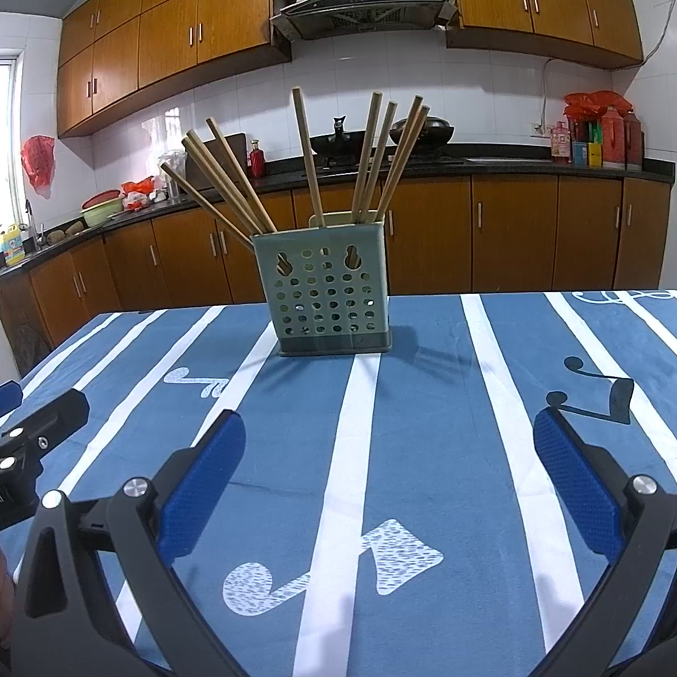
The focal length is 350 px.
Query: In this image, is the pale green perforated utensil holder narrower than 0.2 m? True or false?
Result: True
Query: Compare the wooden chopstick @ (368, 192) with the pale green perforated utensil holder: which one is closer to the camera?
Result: Pretty sure it's the wooden chopstick.
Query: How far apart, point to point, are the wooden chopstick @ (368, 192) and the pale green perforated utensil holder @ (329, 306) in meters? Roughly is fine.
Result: It comes to 0.12 m.
